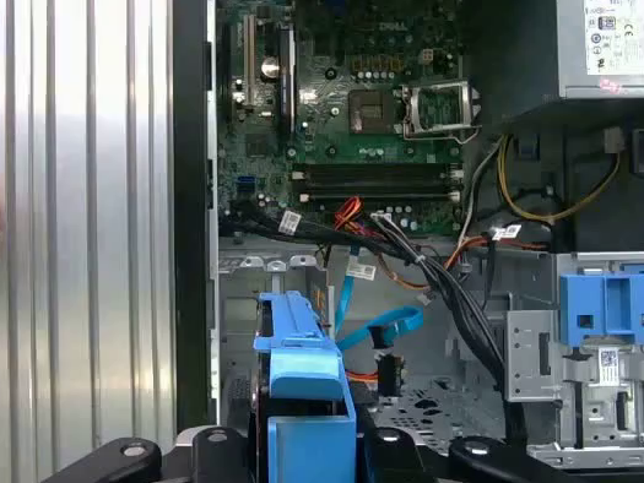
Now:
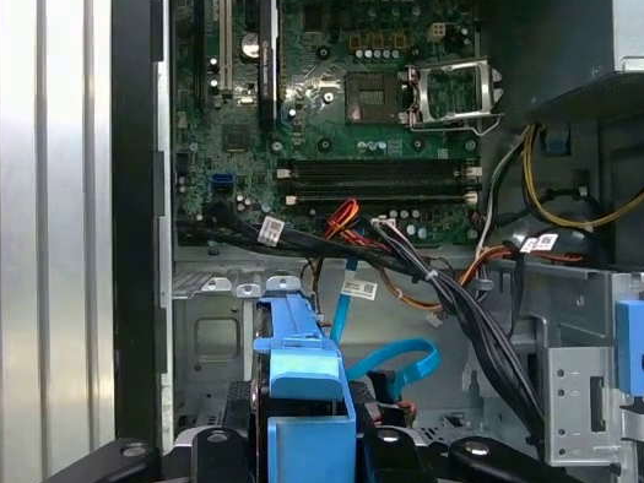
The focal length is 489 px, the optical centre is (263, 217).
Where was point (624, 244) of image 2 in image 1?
[584, 235]
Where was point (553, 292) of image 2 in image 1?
[517, 271]
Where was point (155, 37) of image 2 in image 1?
[205, 72]
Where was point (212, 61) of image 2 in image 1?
[238, 81]
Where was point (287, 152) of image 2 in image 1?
[300, 157]
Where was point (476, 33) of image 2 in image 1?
[460, 57]
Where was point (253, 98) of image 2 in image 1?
[271, 112]
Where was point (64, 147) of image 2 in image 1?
[114, 153]
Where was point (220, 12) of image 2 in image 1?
[244, 40]
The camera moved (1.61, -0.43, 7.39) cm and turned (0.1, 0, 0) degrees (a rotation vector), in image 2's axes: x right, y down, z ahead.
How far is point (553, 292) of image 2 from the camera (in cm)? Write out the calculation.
In image 1: (517, 271)
Lens distortion: small
Corrected for the turn = (517, 271) rotated by (-0.1, 0, 0) degrees = (517, 272)
Disparity in x = 517 - 553 = -36 px
Pixels from centre = 517 - 263 = 254 px
Depth = (focal length * move right - pixels from centre * move ahead) / disparity = (489 * 1.61 - 254 * 7.39) / (-36) = (787.29 - 1877.06) / (-36) = -1089.77 / (-36) = 30.3 cm
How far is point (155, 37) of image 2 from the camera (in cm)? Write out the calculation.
In image 1: (205, 72)
Lens distortion: small
Corrected for the turn = (205, 72) rotated by (-0.1, 0, 0) degrees = (205, 73)
Disparity in x = 205 - 155 = 50 px
Pixels from centre = 205 - 263 = -58 px
Depth = (focal length * move right - pixels from centre * move ahead) / disparity = (489 * 1.61 - (-58) * 7.39) / 50 = (787.29 - (-428.62)) / 50 = 1215.91 / 50 = 24.3 cm
